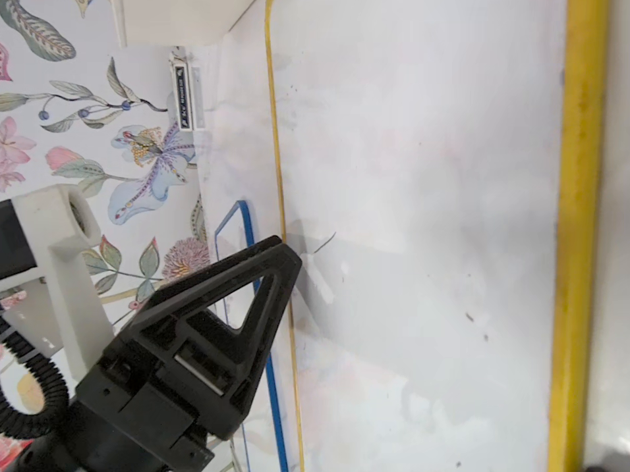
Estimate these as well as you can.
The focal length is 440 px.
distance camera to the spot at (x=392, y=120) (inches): 5.8
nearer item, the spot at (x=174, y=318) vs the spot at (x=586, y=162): spot at (x=586, y=162)
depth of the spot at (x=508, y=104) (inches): 3.9
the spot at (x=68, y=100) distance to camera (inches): 28.1
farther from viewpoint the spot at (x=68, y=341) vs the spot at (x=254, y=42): spot at (x=254, y=42)
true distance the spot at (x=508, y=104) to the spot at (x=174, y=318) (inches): 6.7
